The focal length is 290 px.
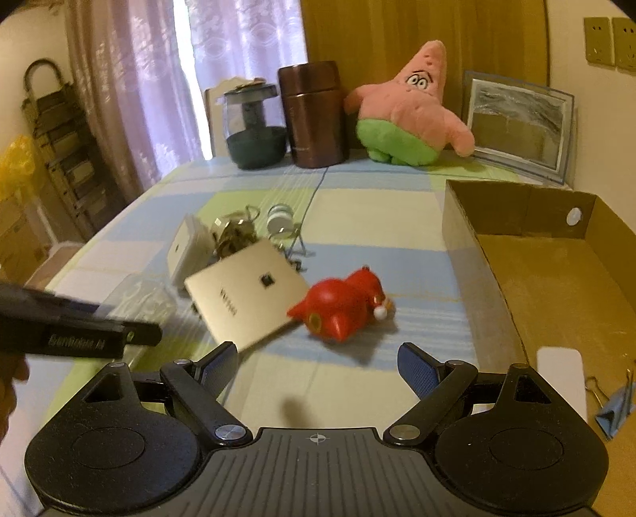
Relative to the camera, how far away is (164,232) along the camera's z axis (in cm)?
38.8

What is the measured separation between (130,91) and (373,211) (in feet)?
5.890

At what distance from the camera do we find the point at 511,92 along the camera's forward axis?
37.0 centimetres

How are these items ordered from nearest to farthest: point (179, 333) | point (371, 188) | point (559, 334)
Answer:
point (559, 334) < point (179, 333) < point (371, 188)

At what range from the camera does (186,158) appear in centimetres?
153.6

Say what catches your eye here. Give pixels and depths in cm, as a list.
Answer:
- red toy (338, 308): 19.1 cm

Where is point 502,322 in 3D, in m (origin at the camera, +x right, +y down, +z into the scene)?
(0.101, 0.026, 0.137)

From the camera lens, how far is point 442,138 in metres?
0.411

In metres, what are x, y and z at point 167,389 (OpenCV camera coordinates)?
(-0.045, 0.034, 0.076)

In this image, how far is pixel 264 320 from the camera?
0.225 m

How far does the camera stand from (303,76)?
0.415 meters

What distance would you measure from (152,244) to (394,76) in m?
0.506

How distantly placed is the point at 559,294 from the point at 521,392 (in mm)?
214

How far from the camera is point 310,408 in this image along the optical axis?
0.176 m

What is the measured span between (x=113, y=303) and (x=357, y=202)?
0.310 m

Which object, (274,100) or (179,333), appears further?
(274,100)

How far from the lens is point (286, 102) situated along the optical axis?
1.492 feet

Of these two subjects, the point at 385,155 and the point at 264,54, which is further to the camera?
the point at 264,54
